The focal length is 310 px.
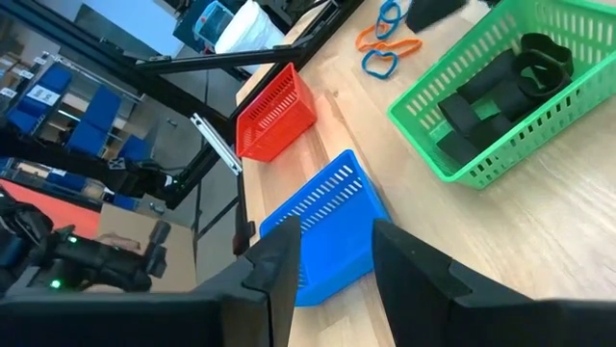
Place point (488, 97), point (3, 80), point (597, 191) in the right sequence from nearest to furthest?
point (597, 191), point (488, 97), point (3, 80)

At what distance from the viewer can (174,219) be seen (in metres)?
3.040

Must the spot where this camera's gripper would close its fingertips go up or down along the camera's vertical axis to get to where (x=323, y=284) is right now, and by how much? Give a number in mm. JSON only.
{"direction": "down", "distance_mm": 85}

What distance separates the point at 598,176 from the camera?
0.217 metres

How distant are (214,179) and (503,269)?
2.744m

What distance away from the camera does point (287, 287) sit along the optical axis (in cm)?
7.6

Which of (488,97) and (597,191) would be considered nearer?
(597,191)

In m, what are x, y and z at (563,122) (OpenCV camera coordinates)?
(0.190, -0.039, 0.230)

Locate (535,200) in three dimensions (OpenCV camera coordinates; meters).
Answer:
(0.175, 0.019, 0.238)

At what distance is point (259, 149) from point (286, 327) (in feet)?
1.482

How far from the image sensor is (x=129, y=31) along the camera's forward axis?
4232 mm

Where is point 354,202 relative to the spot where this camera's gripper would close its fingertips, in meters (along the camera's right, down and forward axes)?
(0.043, 0.013, 0.254)

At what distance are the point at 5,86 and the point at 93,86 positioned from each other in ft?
2.562

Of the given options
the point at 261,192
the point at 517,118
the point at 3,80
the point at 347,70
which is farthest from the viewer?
the point at 3,80

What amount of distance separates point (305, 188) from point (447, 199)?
14.8 centimetres

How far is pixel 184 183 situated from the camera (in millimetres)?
777

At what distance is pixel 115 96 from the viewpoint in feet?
12.106

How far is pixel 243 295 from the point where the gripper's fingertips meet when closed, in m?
0.058

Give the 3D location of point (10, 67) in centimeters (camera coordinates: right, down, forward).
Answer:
(-294.9, -106.3, 305.1)

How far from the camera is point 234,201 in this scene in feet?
7.650

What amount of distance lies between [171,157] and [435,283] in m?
4.087

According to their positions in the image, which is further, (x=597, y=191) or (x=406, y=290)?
(x=597, y=191)

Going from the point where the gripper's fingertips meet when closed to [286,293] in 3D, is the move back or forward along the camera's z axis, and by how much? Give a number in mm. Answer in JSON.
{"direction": "back", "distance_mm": 35}

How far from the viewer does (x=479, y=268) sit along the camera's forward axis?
246 millimetres

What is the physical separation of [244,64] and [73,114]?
11.949ft

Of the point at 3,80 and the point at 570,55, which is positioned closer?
the point at 570,55

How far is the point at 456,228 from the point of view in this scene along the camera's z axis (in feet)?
0.890
